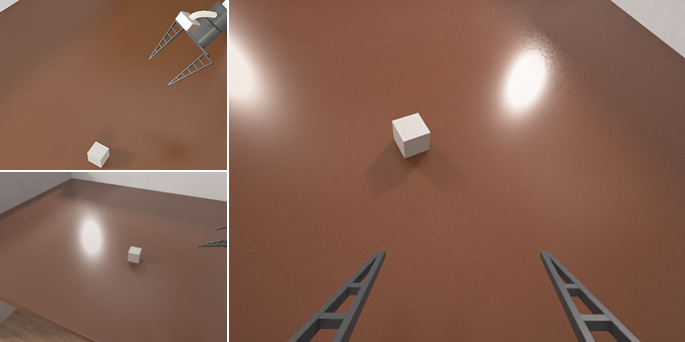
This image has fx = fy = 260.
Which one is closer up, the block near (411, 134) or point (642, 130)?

block near (411, 134)

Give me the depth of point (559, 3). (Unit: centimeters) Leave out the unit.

74.8

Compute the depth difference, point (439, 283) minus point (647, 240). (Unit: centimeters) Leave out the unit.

-6.8

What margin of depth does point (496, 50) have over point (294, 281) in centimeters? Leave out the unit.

29.0

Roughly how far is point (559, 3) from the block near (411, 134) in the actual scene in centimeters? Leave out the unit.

67.7

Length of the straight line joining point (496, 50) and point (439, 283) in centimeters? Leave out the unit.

50.5

